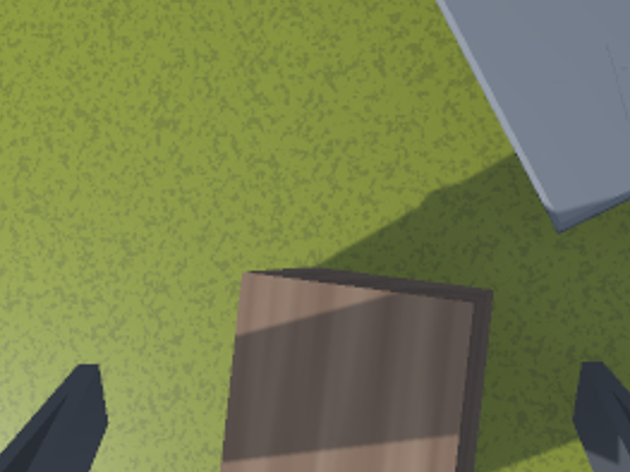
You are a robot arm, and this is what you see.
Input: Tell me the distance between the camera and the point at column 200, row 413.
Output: 0.146 m
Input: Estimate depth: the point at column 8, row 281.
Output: 0.160 m
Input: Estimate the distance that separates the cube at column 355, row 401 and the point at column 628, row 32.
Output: 0.063 m
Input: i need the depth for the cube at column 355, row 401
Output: 0.103 m
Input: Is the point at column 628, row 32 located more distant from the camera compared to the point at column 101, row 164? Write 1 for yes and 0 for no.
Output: 0
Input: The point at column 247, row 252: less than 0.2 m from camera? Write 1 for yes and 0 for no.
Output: 1
